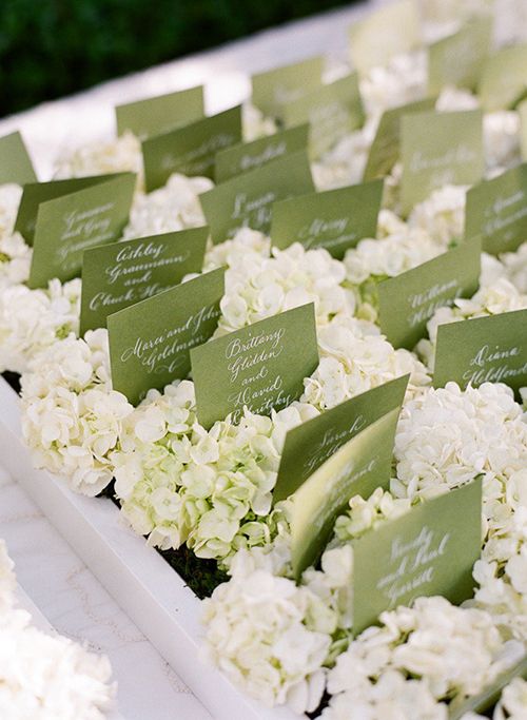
The photo places the hydrangea flower cluster at pixel x=288, y=613 at a depth of 69 centimetres.
The 3D distance between the hydrangea flower cluster at pixel x=288, y=613 and the white hydrangea bloom at pixel x=200, y=473 comes to 10 centimetres.
From the camera's viewpoint, the farther of the white hydrangea bloom at pixel x=200, y=473 and the spot at x=150, y=218 is the spot at x=150, y=218.
From where the picture was taken, the spot at x=213, y=475 is about 75 centimetres away.
In this image, the depth of the green escort card at pixel x=339, y=487 is roughly 73 centimetres.
